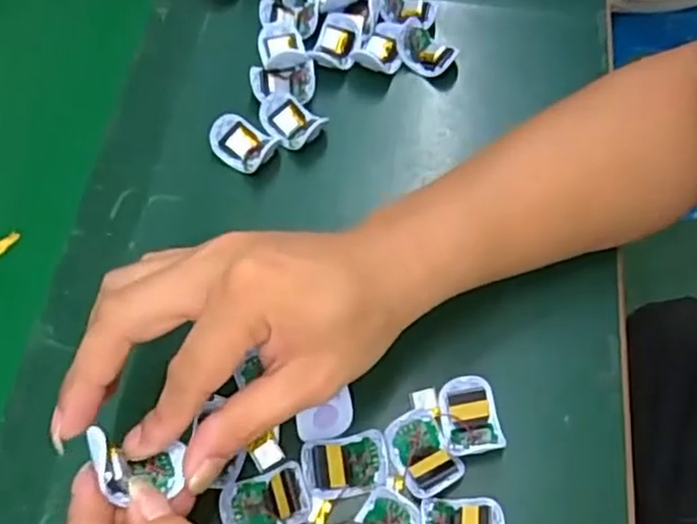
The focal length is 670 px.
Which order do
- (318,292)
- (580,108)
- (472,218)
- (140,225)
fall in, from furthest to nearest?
(140,225) → (580,108) → (472,218) → (318,292)

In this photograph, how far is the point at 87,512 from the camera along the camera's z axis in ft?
0.848

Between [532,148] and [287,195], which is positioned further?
[287,195]

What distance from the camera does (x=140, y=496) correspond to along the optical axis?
276mm

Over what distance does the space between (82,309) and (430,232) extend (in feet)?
0.692

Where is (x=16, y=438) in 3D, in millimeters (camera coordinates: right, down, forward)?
(-173, 93, 378)

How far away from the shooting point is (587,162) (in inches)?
13.79

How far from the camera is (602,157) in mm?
352

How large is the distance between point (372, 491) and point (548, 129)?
0.717 feet

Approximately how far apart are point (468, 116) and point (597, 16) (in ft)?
0.465

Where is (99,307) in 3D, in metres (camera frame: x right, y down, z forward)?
(-0.101, 0.019, 0.292)

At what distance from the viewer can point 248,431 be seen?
0.949 ft

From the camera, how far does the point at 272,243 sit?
296mm

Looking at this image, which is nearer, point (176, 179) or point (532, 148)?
point (532, 148)

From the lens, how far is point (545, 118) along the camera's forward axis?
15.05 inches

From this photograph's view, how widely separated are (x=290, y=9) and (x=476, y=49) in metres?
0.138

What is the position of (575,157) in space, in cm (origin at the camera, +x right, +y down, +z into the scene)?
(12.2, -5.7, 35.2)

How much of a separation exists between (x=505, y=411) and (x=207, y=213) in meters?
0.221

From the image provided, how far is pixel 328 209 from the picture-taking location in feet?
1.435

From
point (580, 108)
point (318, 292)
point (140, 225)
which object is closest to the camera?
point (318, 292)

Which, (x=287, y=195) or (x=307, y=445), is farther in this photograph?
(x=287, y=195)

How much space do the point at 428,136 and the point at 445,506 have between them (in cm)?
23.6

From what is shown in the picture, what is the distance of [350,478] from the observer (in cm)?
34.8
